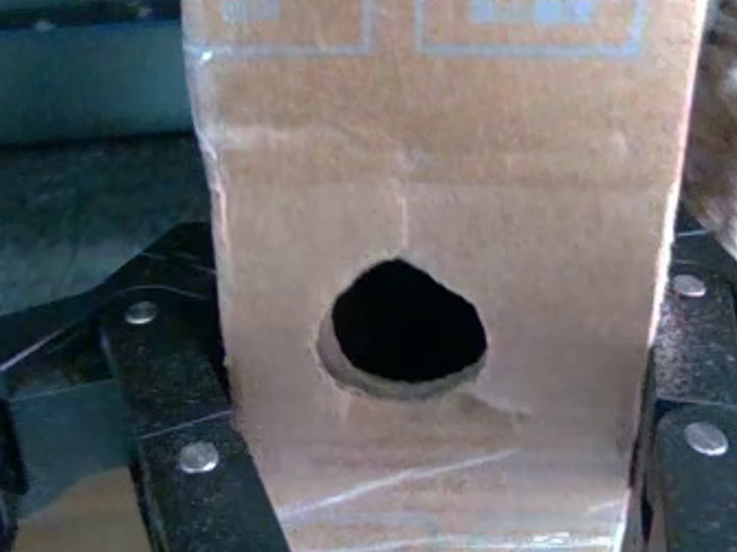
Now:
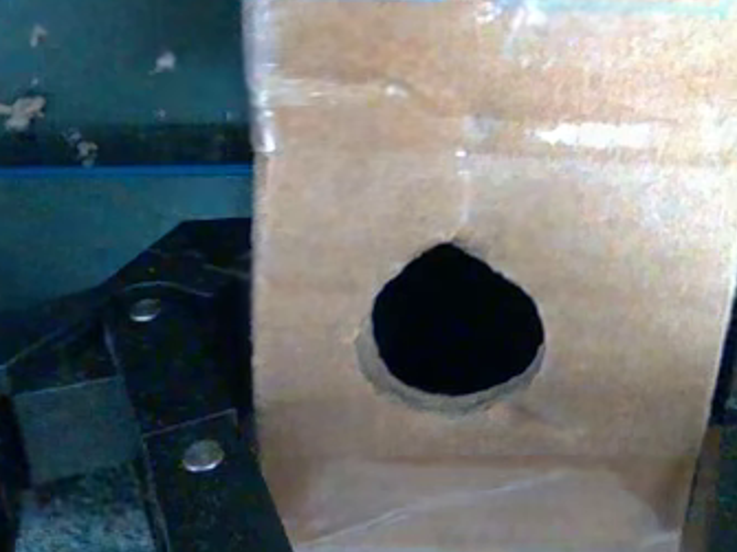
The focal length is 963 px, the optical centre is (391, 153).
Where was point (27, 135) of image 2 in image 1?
[99, 3]
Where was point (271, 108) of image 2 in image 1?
moved
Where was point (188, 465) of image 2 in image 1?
on the gripper
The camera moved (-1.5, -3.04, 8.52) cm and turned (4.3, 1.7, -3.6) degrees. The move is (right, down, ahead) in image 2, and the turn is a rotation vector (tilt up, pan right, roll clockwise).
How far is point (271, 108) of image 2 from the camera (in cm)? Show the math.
Match in image 1: it moved, so can't triangulate
Depth by eye: about 9.8 cm
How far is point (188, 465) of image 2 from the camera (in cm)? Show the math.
Match in image 1: it moves with the camera, so can't triangulate
Depth by eye: about 9.1 cm
